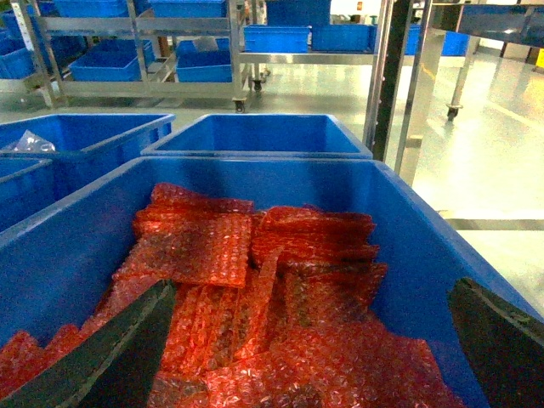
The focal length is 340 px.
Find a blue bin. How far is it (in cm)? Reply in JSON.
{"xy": [216, 135], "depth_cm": 91.9}
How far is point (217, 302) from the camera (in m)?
0.315
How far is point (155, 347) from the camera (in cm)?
8.6
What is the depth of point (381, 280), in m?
0.382
